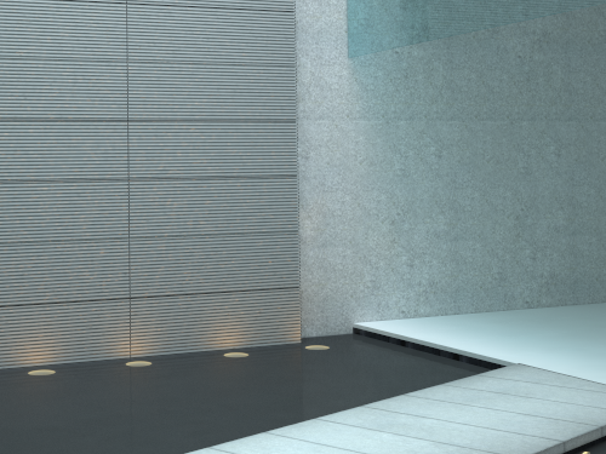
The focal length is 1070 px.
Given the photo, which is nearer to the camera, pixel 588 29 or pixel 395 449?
pixel 395 449

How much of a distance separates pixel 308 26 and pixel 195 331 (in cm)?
189

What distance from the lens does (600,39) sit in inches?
285

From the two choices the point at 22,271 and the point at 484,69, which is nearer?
the point at 22,271

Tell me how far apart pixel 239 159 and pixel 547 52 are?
7.84 ft

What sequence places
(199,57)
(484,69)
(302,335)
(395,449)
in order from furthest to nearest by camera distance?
(484,69)
(302,335)
(199,57)
(395,449)

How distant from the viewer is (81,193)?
18.0ft

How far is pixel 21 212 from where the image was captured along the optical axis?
5362mm

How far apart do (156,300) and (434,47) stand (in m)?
2.38

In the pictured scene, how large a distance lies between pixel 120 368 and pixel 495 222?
8.89 feet

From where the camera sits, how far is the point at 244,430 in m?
4.08

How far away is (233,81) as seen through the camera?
5852mm

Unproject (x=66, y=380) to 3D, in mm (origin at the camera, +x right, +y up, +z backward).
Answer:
(-1107, -715, -5058)

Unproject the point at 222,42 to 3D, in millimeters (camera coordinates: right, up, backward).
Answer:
(-440, 1006, -5803)

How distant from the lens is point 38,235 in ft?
17.7

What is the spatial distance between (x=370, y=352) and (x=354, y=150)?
50.8 inches

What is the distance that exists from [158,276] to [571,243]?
2918mm

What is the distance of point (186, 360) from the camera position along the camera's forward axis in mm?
5587

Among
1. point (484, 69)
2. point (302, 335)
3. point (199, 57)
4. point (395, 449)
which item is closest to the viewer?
point (395, 449)

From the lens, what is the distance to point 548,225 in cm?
708

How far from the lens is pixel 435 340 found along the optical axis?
5.77 meters

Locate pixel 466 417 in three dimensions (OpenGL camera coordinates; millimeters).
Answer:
(585, -680, -4010)

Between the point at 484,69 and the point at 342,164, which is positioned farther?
the point at 484,69
